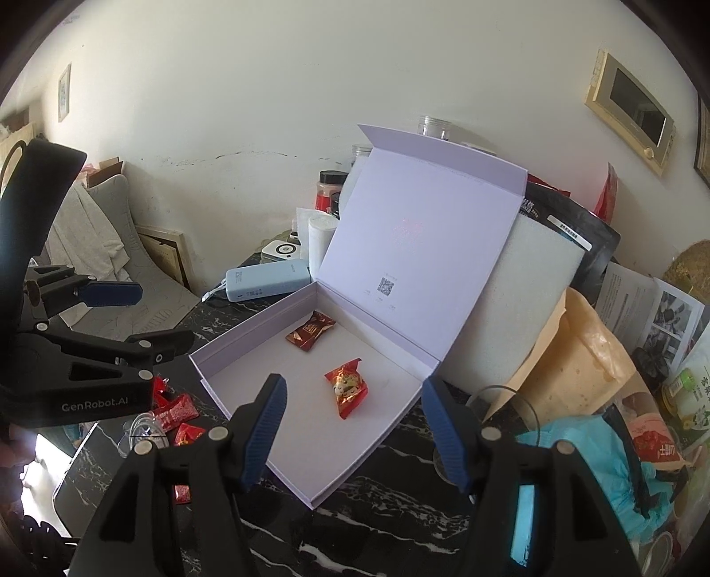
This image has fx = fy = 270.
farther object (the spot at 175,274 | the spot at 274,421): The spot at 175,274.
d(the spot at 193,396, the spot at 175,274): 79.8 centimetres.
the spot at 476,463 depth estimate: 6.6 centimetres.
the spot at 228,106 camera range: 48.6 centimetres.
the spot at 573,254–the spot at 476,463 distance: 28.5 centimetres.
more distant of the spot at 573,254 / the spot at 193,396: The spot at 193,396.
